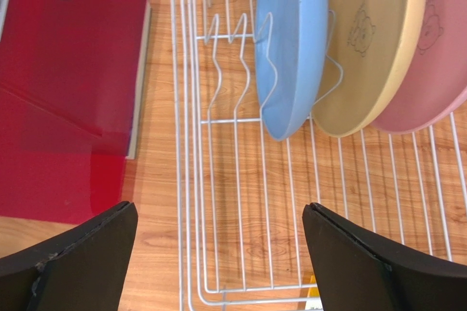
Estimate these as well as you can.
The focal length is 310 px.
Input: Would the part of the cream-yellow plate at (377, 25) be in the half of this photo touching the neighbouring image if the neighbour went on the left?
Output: no
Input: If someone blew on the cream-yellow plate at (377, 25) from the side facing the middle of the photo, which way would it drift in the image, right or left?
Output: right
